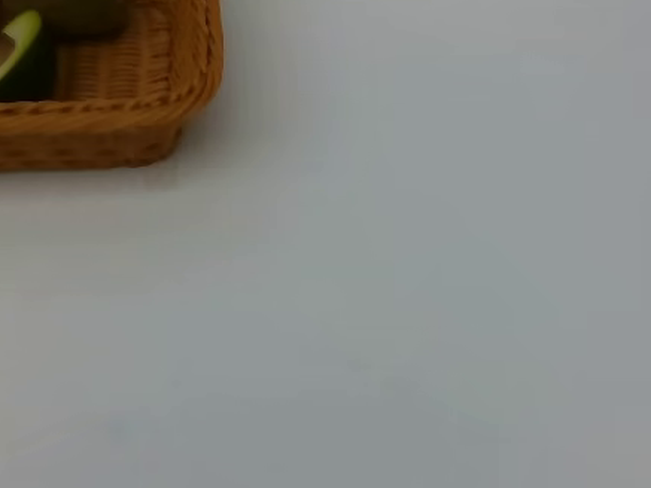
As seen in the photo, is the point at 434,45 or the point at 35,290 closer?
the point at 35,290

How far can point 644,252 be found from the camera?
20.27 inches

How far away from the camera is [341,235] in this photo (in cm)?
51.7

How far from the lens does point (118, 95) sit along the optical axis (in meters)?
0.578

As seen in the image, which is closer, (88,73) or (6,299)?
(6,299)

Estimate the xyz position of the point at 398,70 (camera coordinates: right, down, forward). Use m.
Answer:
(0.048, -0.115, 0.612)

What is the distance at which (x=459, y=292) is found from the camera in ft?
1.620

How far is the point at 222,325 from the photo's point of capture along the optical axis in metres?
0.475

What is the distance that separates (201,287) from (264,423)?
0.297ft

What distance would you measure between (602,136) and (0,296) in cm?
37.0

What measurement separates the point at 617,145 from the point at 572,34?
0.110m

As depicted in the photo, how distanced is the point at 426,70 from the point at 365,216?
0.452 feet

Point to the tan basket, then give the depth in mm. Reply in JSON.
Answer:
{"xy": [18, 131], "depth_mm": 476}

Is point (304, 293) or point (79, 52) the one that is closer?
point (304, 293)

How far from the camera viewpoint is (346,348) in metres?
0.468

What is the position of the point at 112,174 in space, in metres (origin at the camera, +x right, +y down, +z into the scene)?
(-0.127, -0.041, 0.544)

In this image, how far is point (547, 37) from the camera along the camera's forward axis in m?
0.639

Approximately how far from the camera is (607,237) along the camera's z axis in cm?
52.1
